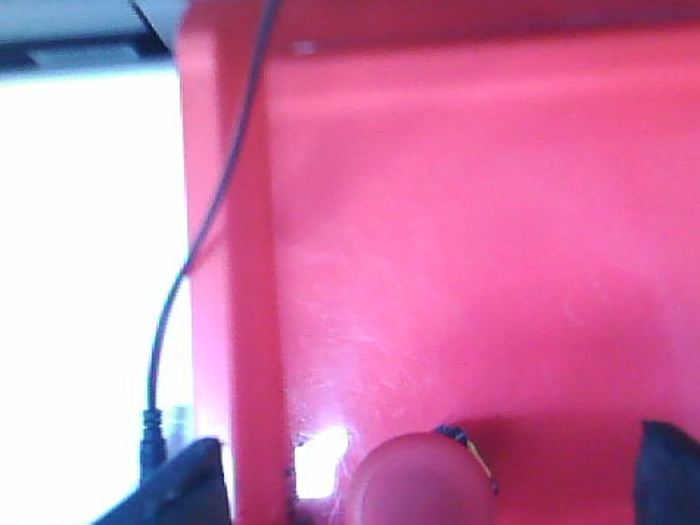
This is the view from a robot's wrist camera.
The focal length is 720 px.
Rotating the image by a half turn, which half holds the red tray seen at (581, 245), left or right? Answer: left
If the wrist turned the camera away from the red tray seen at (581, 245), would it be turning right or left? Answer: left
